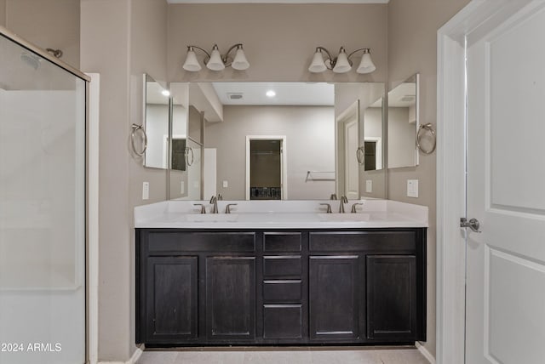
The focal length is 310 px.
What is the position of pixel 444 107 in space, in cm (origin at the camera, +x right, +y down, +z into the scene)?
(99, -43, 179)

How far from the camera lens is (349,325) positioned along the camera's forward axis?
6.59 feet

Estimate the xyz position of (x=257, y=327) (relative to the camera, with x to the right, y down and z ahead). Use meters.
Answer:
(-0.10, 0.94, 2.00)

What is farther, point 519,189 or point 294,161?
point 294,161

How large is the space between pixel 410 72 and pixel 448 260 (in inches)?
50.8

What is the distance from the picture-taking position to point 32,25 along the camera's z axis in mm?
2332

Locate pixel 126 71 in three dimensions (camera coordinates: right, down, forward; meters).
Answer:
(-0.88, -0.67, 1.89)

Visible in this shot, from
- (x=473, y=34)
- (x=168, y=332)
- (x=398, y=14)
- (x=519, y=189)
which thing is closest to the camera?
(x=519, y=189)

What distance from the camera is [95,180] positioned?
1.87 metres

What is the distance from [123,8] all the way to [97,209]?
1225 mm

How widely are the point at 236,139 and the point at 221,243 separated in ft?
3.21

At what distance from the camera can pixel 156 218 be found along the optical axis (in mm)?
2182

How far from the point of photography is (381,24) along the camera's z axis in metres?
2.59

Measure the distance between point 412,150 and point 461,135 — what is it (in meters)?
0.40

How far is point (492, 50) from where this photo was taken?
156cm

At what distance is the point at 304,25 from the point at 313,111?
28.1 inches

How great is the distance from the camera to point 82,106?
1.82 metres

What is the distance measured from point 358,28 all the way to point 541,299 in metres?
2.22

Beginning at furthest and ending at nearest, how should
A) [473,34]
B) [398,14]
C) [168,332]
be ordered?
[398,14]
[168,332]
[473,34]

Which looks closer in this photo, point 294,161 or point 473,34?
point 473,34

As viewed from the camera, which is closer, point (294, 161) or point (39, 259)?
point (39, 259)

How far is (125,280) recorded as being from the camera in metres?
1.89

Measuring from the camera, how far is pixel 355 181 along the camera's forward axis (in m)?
2.60
